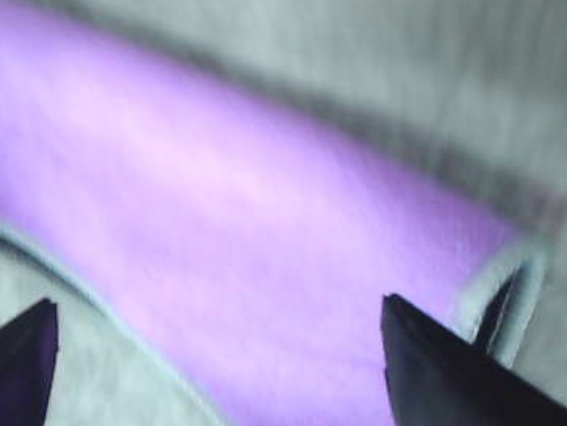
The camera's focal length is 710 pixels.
How far back from the lens is the spot at pixel (299,307)?
Answer:
Maybe 216 mm.
Is the spot at pixel (209,173) nearer to the point the photo was taken from than the spot at pixel (378,7)?
Answer:
Nope.
How far into the scene is the spot at pixel (57,187), counting from the camera?
Answer:
Its depth is about 286 mm.
Looking at this photo, is the spot at pixel (437,151) or the spot at pixel (251,295) farther from where the picture was taken?
Answer:
The more distant is the spot at pixel (251,295).
What is the true 3D distance from the spot at pixel (437,151) to the spot at pixel (299,307)?
Answer:
Estimated: 64 mm.
